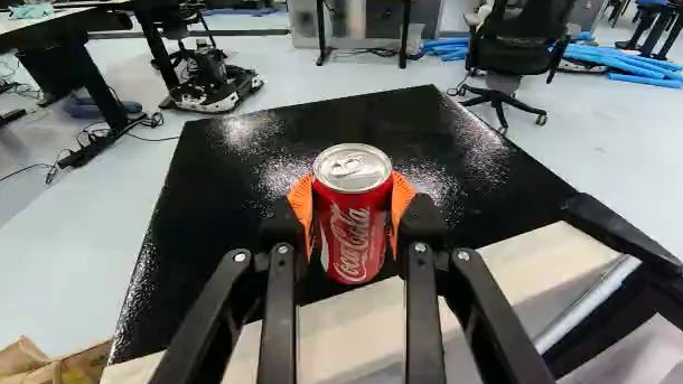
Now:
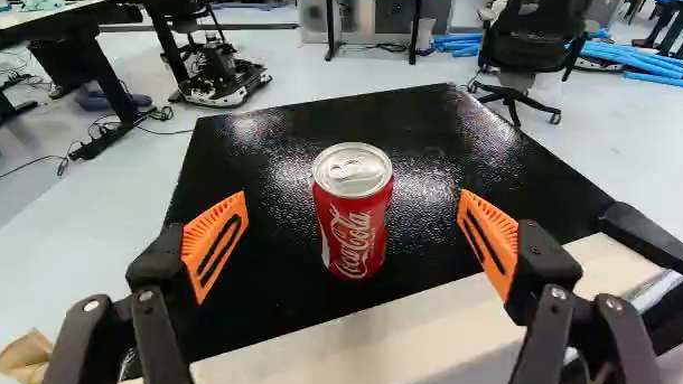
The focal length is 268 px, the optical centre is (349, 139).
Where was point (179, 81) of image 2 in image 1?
[170, 87]
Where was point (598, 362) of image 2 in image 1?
on the gripper
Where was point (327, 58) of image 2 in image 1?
[318, 63]
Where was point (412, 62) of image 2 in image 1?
[403, 66]
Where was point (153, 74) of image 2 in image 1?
[144, 81]
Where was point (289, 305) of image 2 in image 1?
hidden
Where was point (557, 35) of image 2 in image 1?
[539, 39]
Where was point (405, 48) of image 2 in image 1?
[396, 53]
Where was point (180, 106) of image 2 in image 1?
[171, 113]
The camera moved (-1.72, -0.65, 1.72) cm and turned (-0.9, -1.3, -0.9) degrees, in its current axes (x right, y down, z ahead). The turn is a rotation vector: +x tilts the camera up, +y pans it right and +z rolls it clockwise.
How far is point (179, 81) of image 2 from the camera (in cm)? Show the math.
Match in image 1: (170, 87)
Lens distortion: small
Without the rotation = (170, 87) rotated by (0.9, 1.3, 0.9) degrees = (179, 81)
Shift in x = 179 - 179 = 0 px, too small to triangulate
Depth by eye ≈ 216.1 cm
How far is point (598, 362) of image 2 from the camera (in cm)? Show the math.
Match in image 1: it moves with the camera, so can't triangulate
Depth by eye ≈ 9.6 cm
